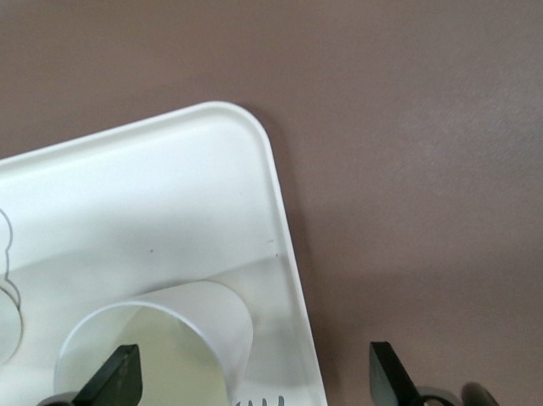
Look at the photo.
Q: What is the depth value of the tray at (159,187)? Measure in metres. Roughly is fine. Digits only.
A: 0.24
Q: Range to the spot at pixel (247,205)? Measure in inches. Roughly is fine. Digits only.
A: 9
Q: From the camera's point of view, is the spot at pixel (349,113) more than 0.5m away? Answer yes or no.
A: no
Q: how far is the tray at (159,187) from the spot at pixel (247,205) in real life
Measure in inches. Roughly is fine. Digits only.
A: 2
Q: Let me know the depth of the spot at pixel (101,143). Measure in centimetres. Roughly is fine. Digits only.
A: 24
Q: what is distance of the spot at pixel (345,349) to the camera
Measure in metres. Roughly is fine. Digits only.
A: 0.22
